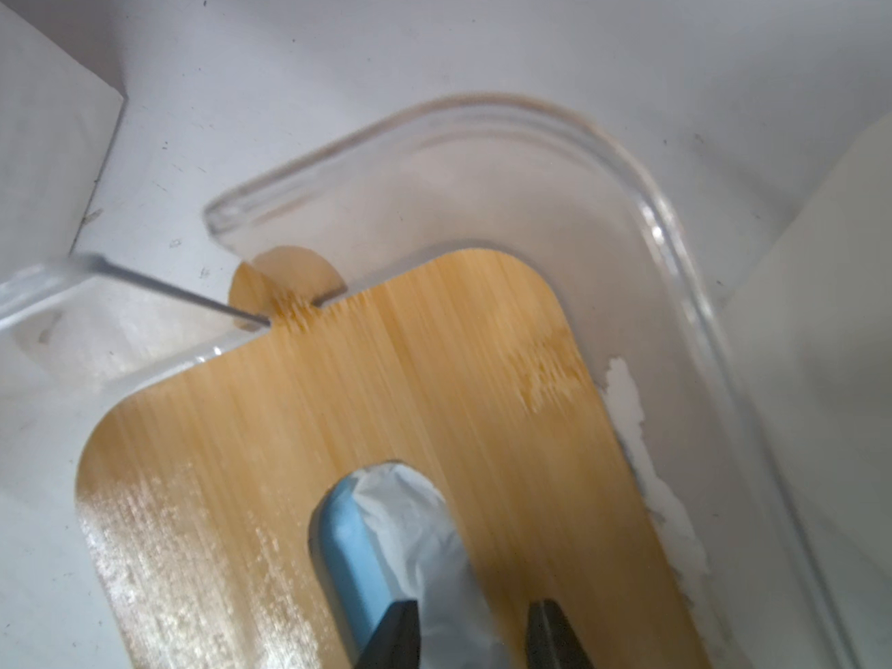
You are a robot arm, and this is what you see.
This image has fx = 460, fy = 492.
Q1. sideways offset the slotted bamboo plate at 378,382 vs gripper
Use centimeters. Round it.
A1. left 2 centimeters

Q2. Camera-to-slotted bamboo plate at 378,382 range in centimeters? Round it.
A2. 9 centimeters

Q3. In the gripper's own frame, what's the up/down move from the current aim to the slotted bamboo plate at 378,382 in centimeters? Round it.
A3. up 4 centimeters

